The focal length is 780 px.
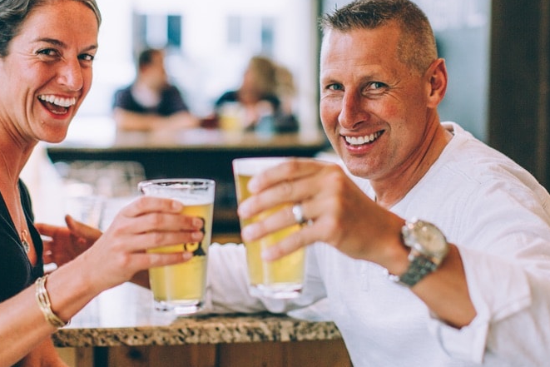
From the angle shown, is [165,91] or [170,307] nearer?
[170,307]

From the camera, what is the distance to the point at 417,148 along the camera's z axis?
1572 mm

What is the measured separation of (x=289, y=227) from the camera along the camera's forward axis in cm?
104

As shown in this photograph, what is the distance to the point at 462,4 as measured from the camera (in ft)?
15.2

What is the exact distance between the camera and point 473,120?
4.50 metres

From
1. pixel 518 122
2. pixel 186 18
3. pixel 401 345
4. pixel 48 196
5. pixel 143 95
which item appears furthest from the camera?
pixel 186 18

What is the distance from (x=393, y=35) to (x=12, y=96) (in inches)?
29.8

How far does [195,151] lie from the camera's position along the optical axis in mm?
6253

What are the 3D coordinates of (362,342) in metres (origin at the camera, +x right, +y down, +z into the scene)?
(0.17, 0.31, 1.55)

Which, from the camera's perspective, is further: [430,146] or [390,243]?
[430,146]

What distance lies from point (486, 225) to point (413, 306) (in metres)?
0.25

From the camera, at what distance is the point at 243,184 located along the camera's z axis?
1063mm

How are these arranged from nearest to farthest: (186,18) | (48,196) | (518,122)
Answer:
(48,196) < (518,122) < (186,18)

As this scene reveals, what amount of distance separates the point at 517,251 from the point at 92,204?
214 cm

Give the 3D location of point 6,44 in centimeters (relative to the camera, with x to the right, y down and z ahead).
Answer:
(-52, -27, 147)

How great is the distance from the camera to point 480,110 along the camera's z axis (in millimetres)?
4382

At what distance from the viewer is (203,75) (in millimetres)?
8547

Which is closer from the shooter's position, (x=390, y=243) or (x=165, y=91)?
(x=390, y=243)

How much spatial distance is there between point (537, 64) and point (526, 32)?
187 mm

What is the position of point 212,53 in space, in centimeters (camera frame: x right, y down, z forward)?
(-69, -144, 857)

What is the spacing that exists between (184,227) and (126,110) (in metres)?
5.79

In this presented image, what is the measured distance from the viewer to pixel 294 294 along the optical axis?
116 centimetres

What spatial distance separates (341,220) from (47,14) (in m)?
0.78
